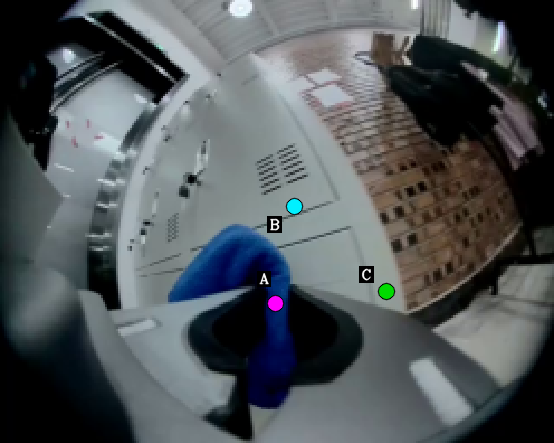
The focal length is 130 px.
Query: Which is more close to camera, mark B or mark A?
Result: Mark A
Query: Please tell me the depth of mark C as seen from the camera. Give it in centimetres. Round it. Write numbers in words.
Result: Nine centimetres
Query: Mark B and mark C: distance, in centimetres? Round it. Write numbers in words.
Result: Thirteen centimetres
